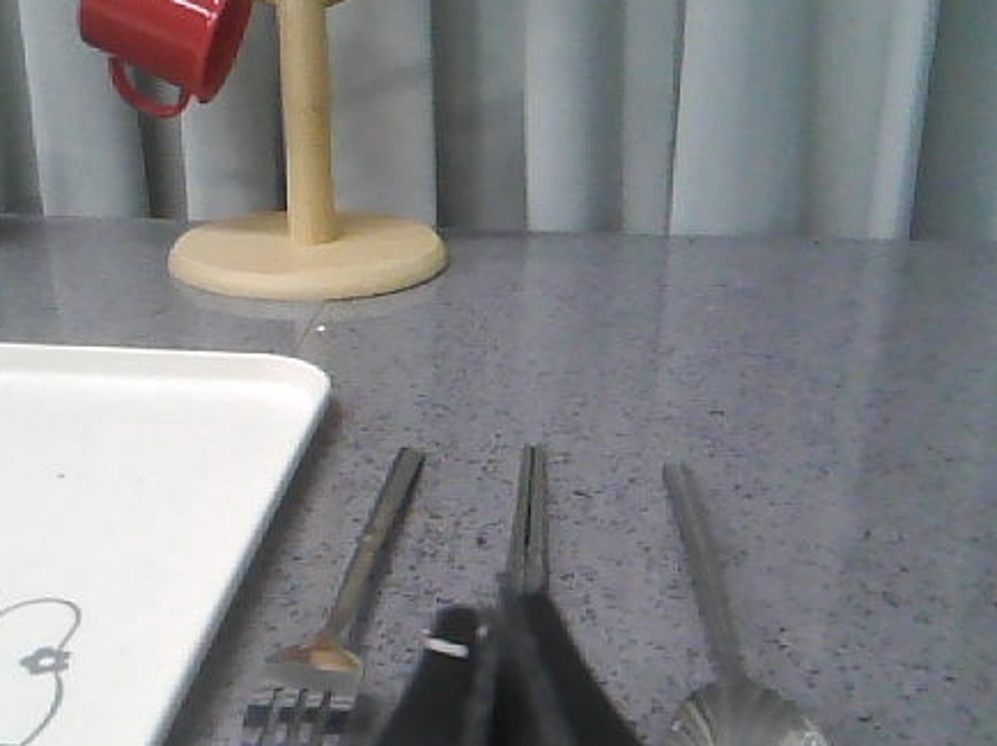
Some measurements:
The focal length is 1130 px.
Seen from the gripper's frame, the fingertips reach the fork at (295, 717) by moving 46 millimeters to the left, 94 millimeters down and 119 millimeters forward.
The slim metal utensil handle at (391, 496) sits 363 millimeters from the camera.
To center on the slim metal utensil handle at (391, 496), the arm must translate left.
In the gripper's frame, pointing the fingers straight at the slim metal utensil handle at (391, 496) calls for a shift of 33 millimeters to the left and 92 millimeters down.
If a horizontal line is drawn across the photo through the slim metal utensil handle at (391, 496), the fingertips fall below it.
